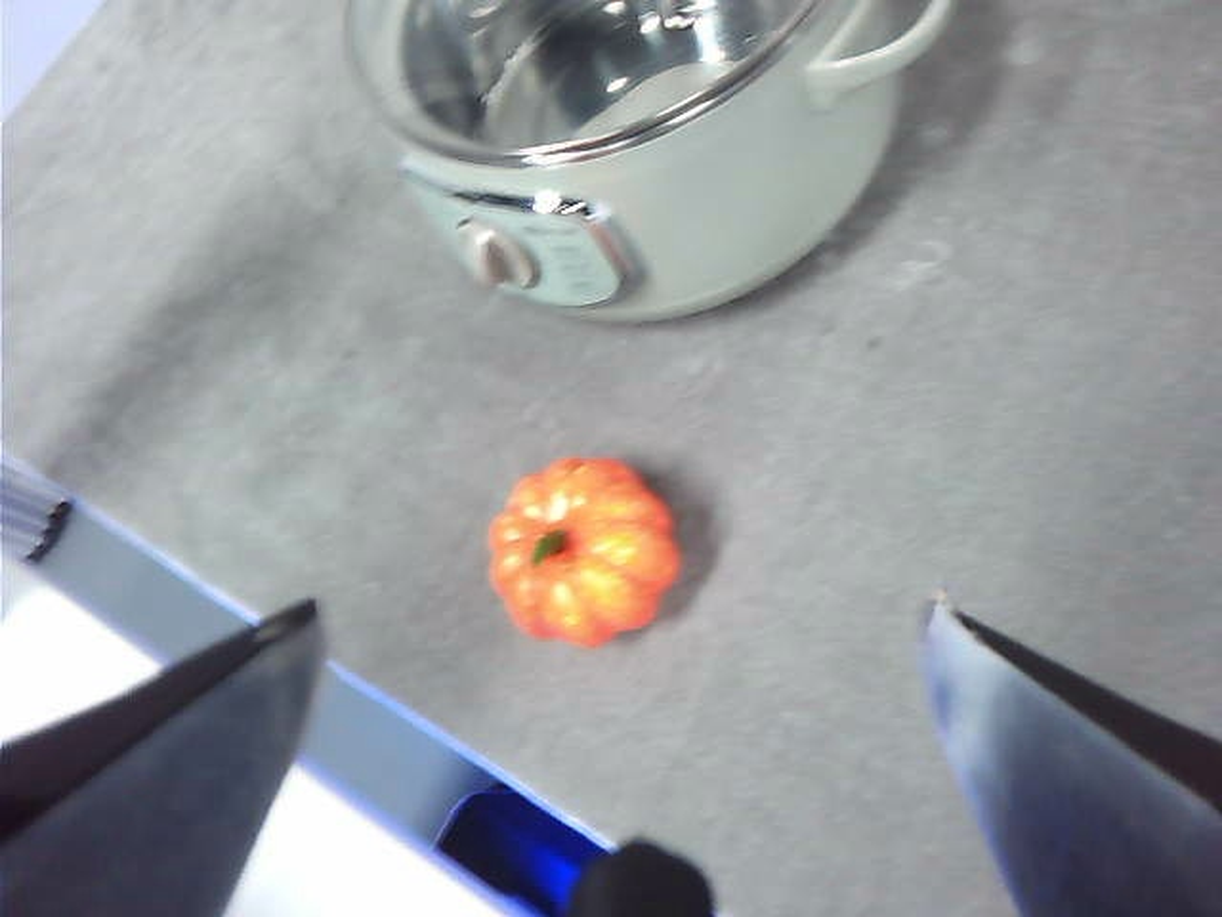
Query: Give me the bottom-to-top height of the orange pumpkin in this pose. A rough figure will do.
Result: 55 mm
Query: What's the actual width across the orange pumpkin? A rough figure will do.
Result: 79 mm
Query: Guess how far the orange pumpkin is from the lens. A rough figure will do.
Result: 355 mm
